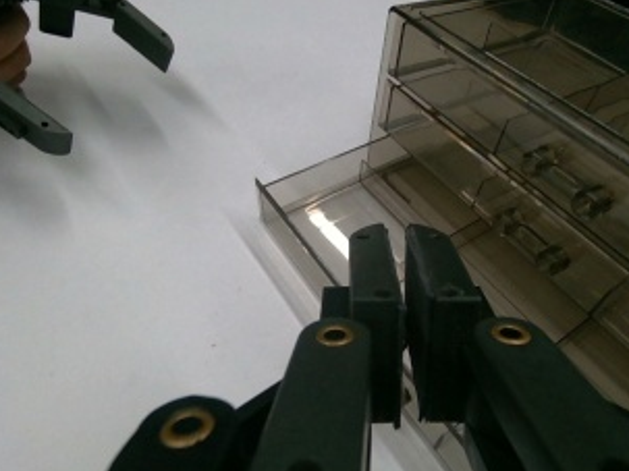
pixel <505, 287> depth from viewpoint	22.9 centimetres
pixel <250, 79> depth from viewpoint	35.8 centimetres
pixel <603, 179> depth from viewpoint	14.9 centimetres
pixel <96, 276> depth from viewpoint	23.2 centimetres
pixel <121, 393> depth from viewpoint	19.3 centimetres
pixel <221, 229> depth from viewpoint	25.4 centimetres
